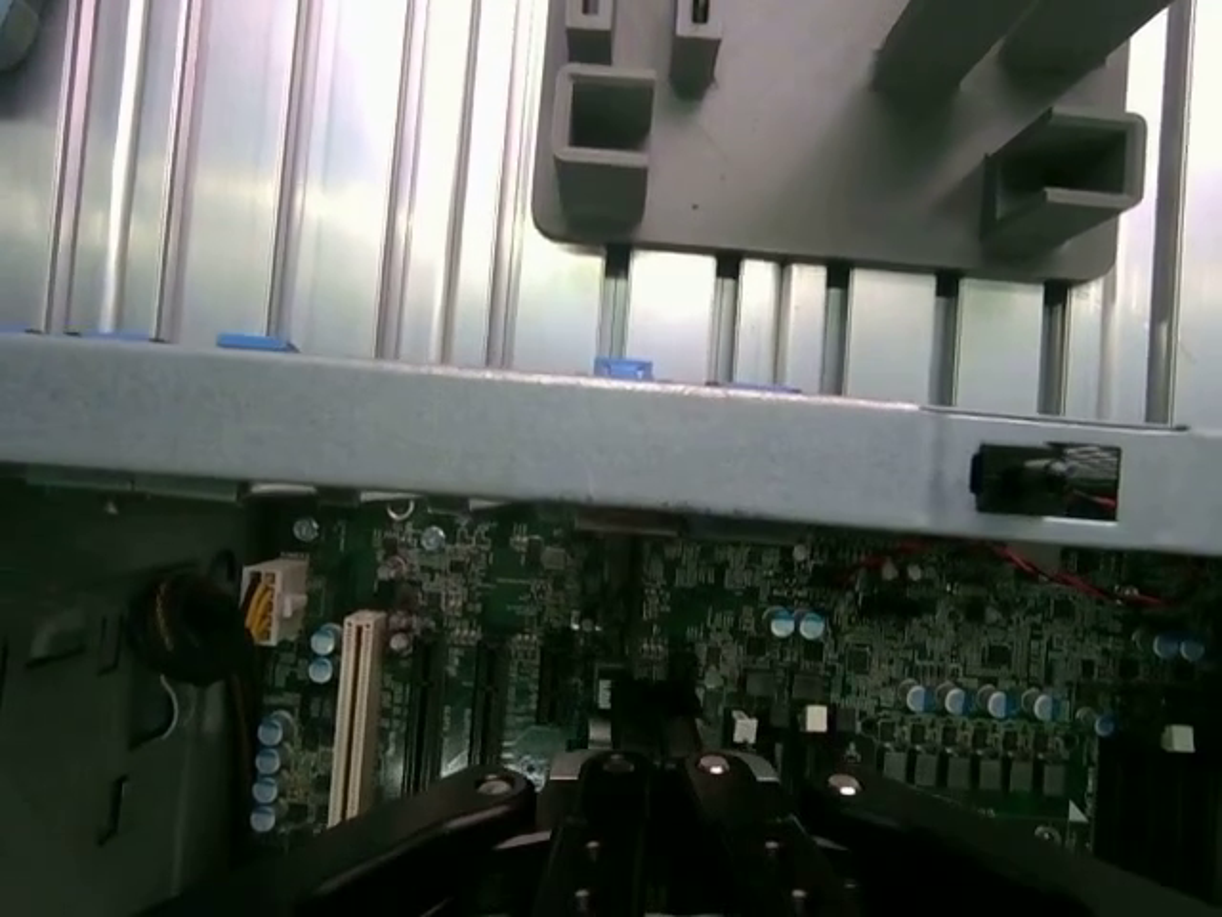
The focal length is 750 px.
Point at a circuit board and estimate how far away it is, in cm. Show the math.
Pixel: (965, 669)
Opposite edges: (266, 673), (1202, 675)
Apparent size = √((1202 - 266)² + (675 - 673)²) = 936 px
Real size ≈ 30.7 cm
Distance = focal length × real size / apparent size = 750 × 30.7 / 936 = 24.6 cm
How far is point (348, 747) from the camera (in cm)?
23.2
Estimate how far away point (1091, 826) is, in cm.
24.3
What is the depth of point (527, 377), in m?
0.096
